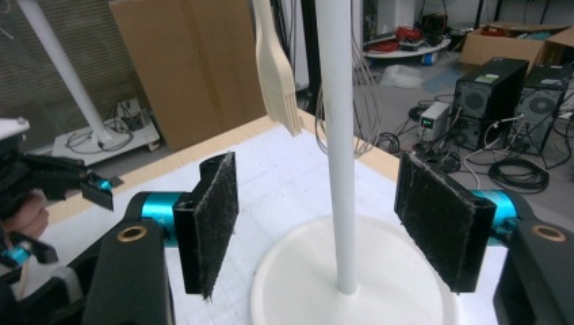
Q: What is the distance between the camera and pixel 127,67? Use meters. Answer in JSON.
A: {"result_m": 2.17}
Q: depth of pixel 11,161
Use meters. Answer in JSON.
A: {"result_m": 0.30}
Q: What's the depth of pixel 489,153 in this frame? Use meters. Answer in JSON.
A: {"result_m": 1.49}
Q: Tell me how far into the scene pixel 479,129 sits, measured from the camera. Use meters. Answer in JSON.
A: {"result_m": 1.44}
Q: quick q: pixel 543,186 farther from cam than pixel 247,190? Answer in JSON.
A: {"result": true}
Q: What is the distance between the camera and pixel 103,222? Use meters. Answer in JSON.
A: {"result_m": 0.47}
Q: What's the length of the vector from pixel 489,153 to pixel 103,222? Use meters. Answer in JSON.
A: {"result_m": 1.67}
